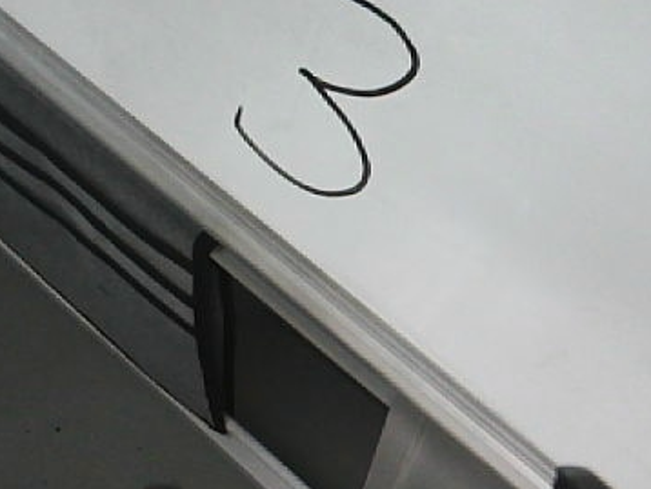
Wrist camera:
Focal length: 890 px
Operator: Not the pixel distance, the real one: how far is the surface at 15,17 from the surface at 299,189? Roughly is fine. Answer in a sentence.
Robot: The vector from the surface at 15,17 to the surface at 299,189 has a length of 17 centimeters.
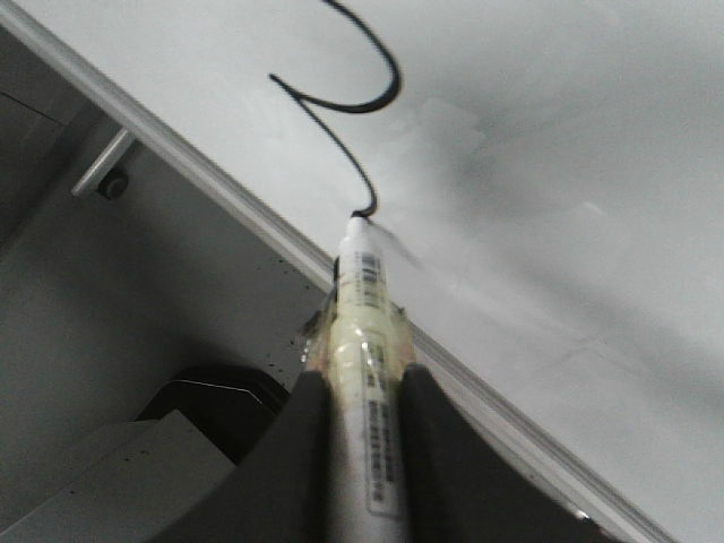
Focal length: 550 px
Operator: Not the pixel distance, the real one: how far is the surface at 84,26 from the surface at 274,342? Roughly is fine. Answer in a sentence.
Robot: The vector from the surface at 84,26 to the surface at 274,342 has a length of 89 centimeters.
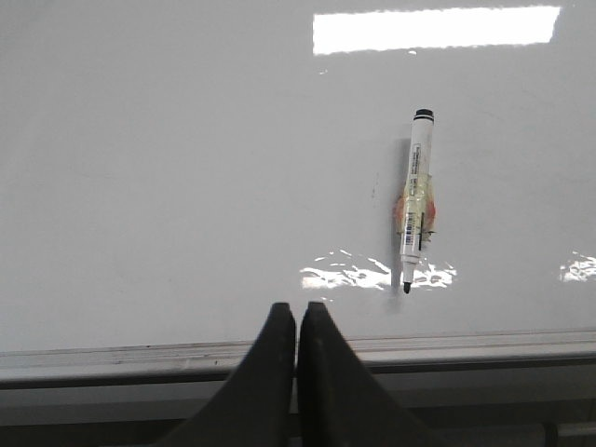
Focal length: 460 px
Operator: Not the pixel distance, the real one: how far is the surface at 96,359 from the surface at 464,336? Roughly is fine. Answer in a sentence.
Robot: The vector from the surface at 96,359 to the surface at 464,336 has a length of 26 centimeters.
